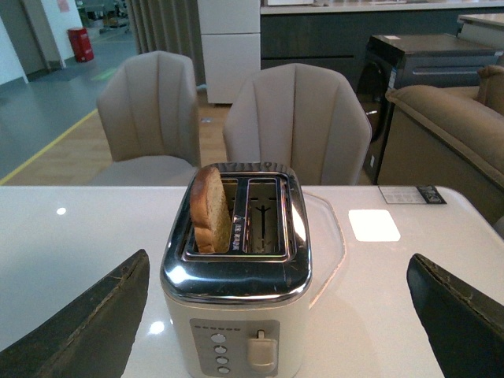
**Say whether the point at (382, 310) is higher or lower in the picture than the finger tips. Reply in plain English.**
In the picture, the point at (382, 310) appears lower than the finger tips.

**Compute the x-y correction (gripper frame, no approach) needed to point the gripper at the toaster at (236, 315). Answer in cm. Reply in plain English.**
In the gripper's frame, pointing the fingers straight at the toaster at (236, 315) calls for a shift of 2.2 centimetres to the left and 16.1 centimetres down.

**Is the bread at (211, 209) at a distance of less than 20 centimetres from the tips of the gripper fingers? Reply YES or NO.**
NO

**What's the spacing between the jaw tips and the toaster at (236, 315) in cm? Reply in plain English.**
The fingertips are 19.6 centimetres from the toaster at (236, 315).

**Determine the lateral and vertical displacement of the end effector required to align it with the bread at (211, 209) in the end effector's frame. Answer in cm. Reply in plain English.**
The in-plane displacement from the gripper axis to the bread at (211, 209) amounts to 5.3 centimetres to the left and 11.6 centimetres down.

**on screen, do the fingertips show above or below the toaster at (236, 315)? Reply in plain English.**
In the photo, the fingertips are above the toaster at (236, 315).

